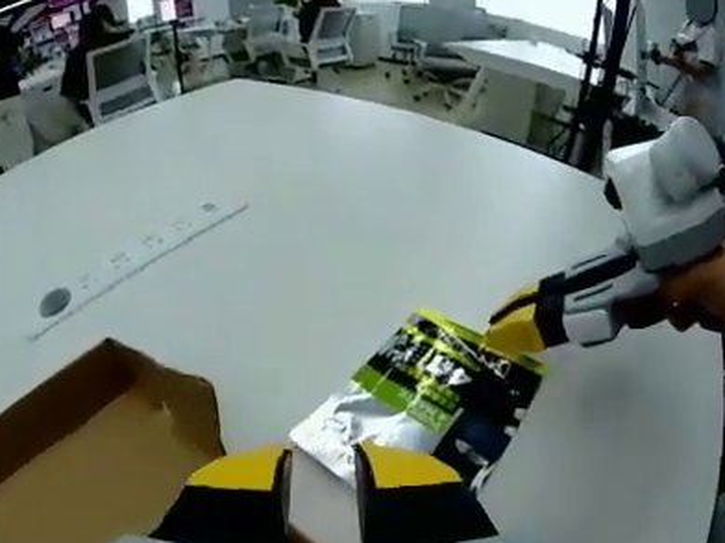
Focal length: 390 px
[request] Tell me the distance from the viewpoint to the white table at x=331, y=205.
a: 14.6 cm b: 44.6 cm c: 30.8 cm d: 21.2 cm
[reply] b
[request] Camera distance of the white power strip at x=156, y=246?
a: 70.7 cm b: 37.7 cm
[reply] b
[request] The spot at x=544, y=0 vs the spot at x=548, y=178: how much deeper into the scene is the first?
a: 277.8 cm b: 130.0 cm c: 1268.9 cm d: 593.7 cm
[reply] a
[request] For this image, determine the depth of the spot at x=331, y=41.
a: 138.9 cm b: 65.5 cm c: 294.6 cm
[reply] c
